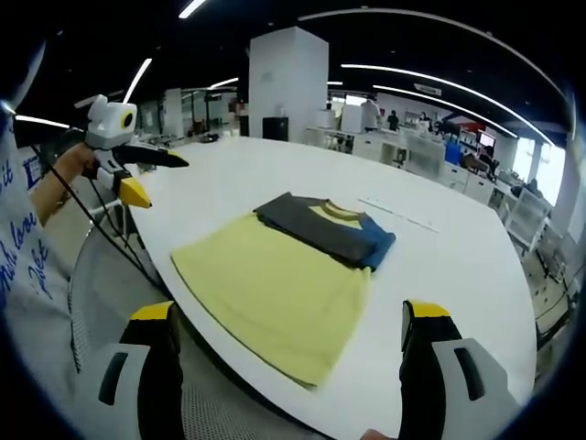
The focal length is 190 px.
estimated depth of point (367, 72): 4276 mm.
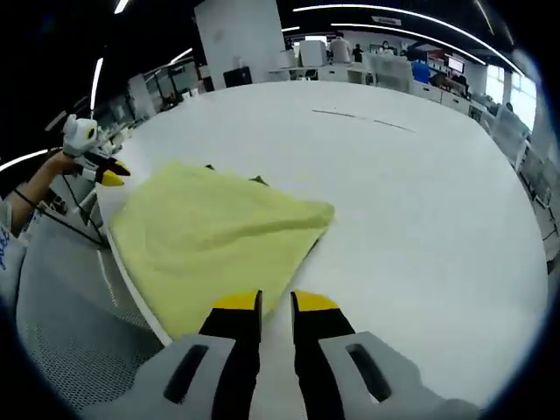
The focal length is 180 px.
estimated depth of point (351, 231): 187 mm.
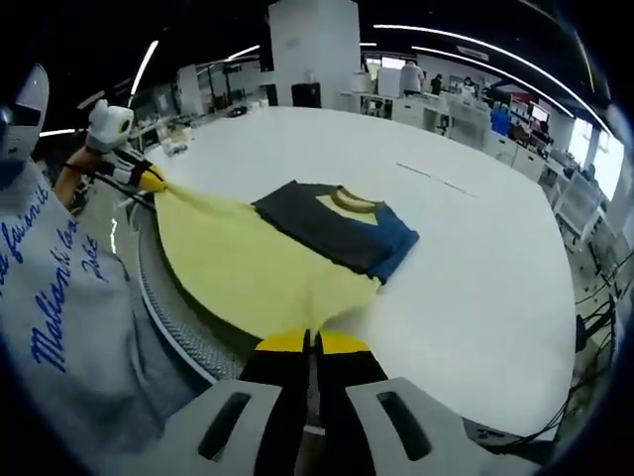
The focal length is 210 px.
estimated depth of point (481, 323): 243 mm.
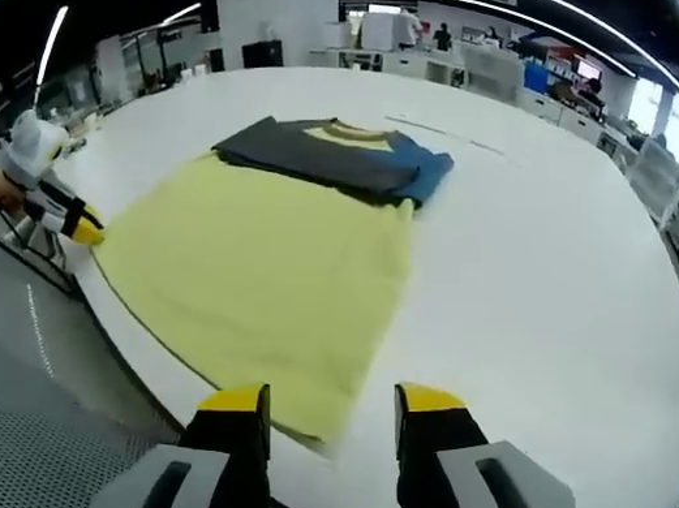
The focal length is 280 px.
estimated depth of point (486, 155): 408 mm.
